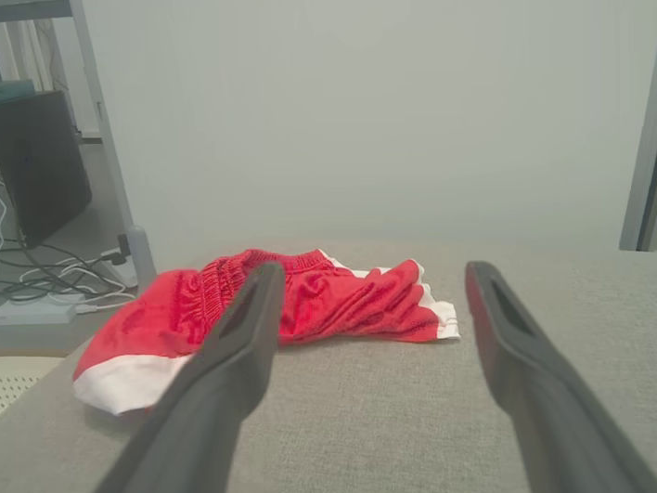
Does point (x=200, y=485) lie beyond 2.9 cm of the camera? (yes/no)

Yes.

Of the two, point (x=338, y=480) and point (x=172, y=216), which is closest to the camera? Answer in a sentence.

That's point (x=338, y=480).

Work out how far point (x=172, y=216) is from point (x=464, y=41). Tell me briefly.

Straight line: 66.0 cm.

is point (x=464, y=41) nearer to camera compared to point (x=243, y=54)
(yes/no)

Yes.

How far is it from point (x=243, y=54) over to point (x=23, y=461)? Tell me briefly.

Estimated: 68.1 cm.

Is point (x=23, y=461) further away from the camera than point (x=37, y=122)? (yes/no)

No.

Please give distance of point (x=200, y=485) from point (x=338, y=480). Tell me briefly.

~20.5 cm

